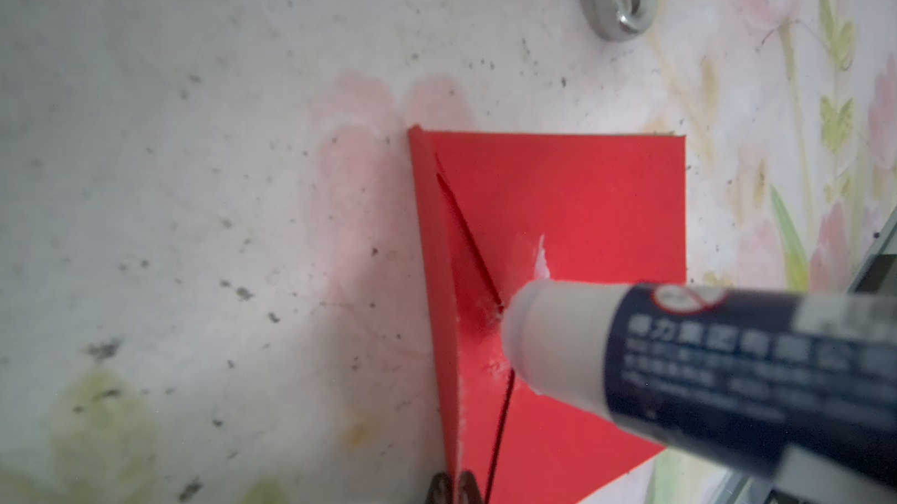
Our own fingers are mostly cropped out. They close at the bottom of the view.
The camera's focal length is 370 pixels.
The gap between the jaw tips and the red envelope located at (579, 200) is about 3.4 inches.
